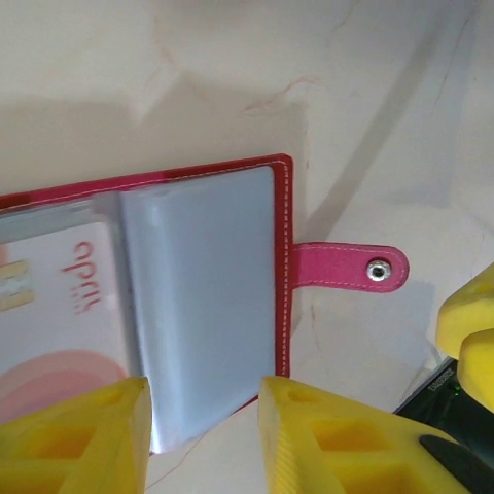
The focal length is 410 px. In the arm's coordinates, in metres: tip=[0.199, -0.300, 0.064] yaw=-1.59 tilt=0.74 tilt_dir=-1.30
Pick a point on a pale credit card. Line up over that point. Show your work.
Pale credit card: at (2, 309)
Going straight down, the gripper lands at: (120, 339)
Error right in the image ≈ -0.030 m
Error up in the image ≈ 0.019 m
Image right, in the arm's axes = (cos(yaw), sin(yaw)) = (cos(-1.59), sin(-1.59)) = (-0.019, -1.000)
Image up, in the arm's axes = (-sin(yaw), cos(yaw)) = (1.000, -0.019)
Move = error right × image right + error up × image up = -0.030 × (-0.019, -1.000) + 0.019 × (1.000, -0.019) = (0.020, 0.030) m
Goal = tip + move = (0.199, -0.300) + (0.020, 0.030) = (0.219, -0.270) m
Distance to move = √(0.020² + 0.030²) = 0.036 m
Already lined up (within 0.02 m)? 0.036 ≥ 0.02, so no
